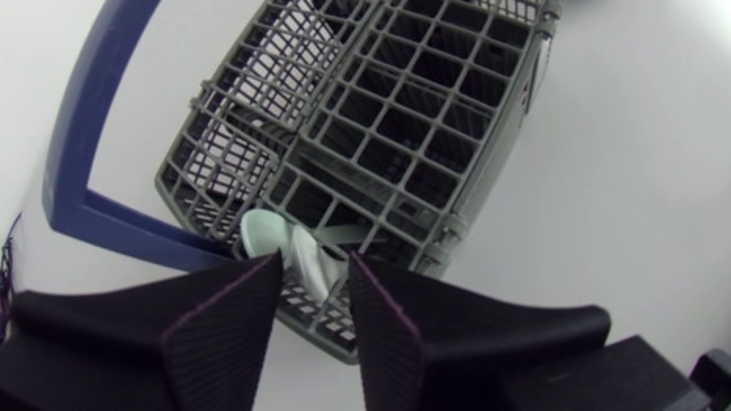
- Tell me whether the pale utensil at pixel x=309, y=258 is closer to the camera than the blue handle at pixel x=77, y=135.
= no
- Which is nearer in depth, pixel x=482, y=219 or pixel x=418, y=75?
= pixel x=418, y=75
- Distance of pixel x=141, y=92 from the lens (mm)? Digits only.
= 392
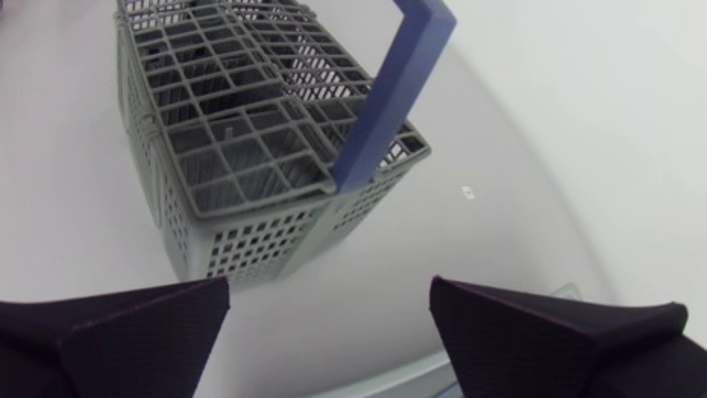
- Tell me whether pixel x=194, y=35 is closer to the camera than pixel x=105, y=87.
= yes
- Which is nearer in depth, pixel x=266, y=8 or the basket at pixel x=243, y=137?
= basket at pixel x=243, y=137
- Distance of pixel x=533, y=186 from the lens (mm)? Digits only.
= 514
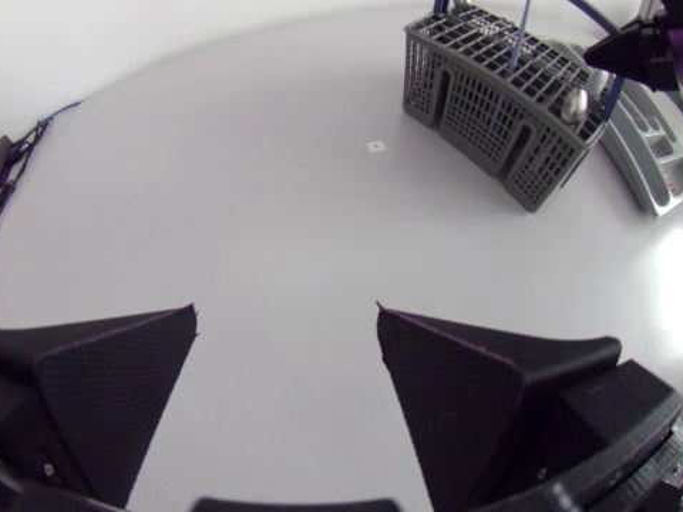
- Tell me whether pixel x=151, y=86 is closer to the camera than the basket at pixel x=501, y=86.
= no
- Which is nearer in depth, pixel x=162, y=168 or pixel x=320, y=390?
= pixel x=320, y=390
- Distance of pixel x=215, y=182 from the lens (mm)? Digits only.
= 337
